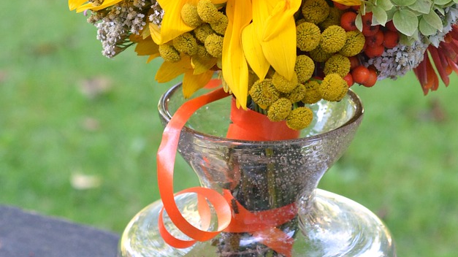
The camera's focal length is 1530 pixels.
how long is the vase rim
Answer in cm. No need to be exact. Answer in a sentence.
Answer: It's about 11 centimetres long.
